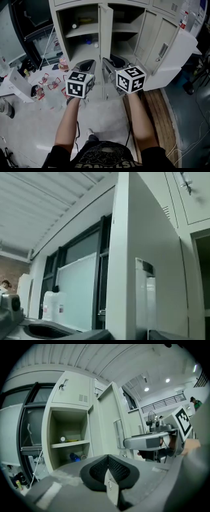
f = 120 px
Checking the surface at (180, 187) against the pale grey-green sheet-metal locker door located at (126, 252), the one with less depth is the pale grey-green sheet-metal locker door located at (126, 252).
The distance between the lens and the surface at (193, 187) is 0.31 metres.
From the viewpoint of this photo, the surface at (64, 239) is 2.92 metres away.
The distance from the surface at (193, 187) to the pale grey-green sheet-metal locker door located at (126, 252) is 0.40 metres.
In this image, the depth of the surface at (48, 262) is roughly 3.75 metres.
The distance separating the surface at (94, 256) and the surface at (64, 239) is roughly 1.27 metres.
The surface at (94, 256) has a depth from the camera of 2.00 metres.
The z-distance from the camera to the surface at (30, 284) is 3.37 metres.
